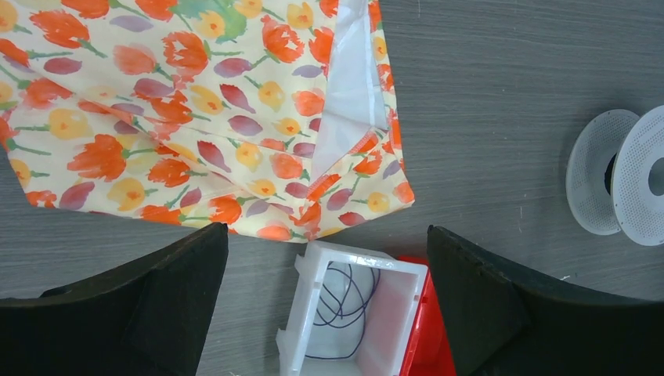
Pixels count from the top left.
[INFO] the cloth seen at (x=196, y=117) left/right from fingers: Left: 4.8 inches
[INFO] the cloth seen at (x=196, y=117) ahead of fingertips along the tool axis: 6.6 inches
